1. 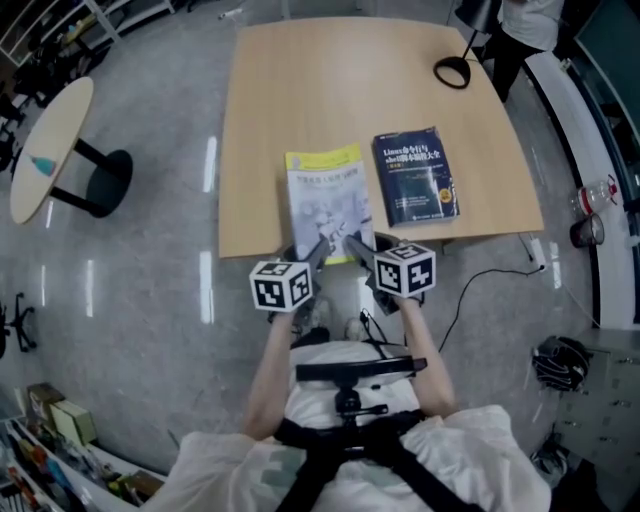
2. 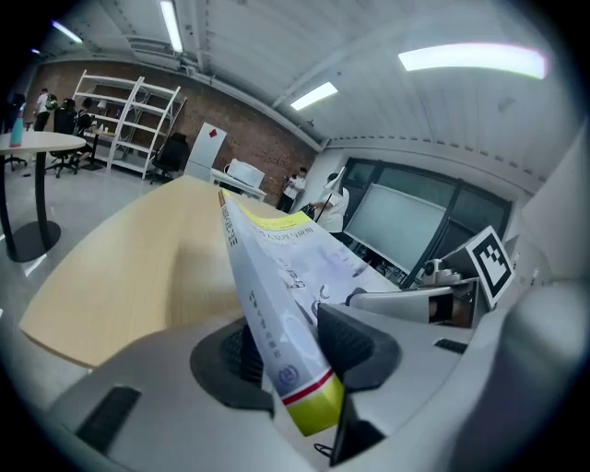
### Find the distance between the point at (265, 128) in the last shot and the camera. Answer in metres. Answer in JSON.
{"answer_m": 3.00}

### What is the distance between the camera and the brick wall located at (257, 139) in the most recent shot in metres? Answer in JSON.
{"answer_m": 3.07}

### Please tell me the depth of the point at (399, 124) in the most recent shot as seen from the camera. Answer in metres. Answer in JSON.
{"answer_m": 1.56}

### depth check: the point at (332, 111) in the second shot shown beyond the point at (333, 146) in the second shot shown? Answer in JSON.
{"answer": false}

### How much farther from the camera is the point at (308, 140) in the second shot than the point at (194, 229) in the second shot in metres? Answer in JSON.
{"answer_m": 3.04}

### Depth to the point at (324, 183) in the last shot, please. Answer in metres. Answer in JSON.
{"answer_m": 3.38}

